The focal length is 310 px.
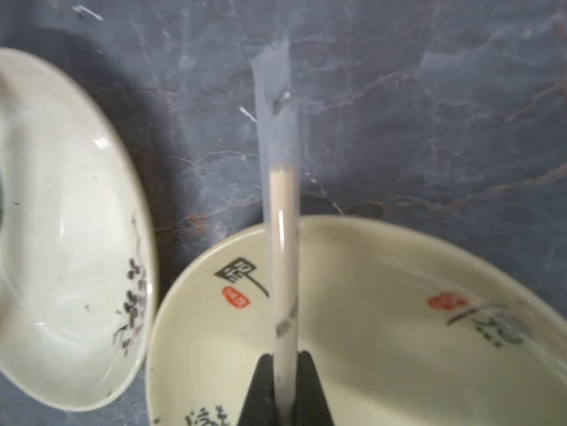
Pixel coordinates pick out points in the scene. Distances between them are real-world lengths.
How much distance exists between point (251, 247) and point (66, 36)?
116 millimetres

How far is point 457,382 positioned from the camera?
0.09m

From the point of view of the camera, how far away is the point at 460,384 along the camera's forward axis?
0.09 meters

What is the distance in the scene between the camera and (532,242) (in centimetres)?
8.3

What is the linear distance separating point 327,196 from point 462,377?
2.47 inches

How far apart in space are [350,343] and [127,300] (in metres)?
0.10

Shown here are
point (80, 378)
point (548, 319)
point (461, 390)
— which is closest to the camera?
point (548, 319)

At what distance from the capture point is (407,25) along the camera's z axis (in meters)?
0.08

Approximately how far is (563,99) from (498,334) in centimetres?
5.7

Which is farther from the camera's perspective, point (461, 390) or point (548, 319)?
point (461, 390)

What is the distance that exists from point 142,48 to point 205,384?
12.6 centimetres

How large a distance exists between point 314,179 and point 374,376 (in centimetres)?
6.3

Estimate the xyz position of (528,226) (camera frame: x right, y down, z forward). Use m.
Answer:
(0.065, 0.003, 0.082)

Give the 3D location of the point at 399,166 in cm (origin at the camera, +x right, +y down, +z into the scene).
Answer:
(3.4, -1.3, 9.0)

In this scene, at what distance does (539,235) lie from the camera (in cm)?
8.2

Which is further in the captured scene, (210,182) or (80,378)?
(80,378)

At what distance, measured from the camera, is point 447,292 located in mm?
83

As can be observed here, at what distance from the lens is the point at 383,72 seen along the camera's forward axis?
8.6 cm

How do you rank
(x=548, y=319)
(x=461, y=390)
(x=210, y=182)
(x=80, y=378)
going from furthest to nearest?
(x=80, y=378), (x=210, y=182), (x=461, y=390), (x=548, y=319)

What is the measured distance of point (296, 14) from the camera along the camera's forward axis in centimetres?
9.1

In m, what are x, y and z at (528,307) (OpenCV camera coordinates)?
(0.055, 0.020, 0.070)

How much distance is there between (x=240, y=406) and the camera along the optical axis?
5.08 inches
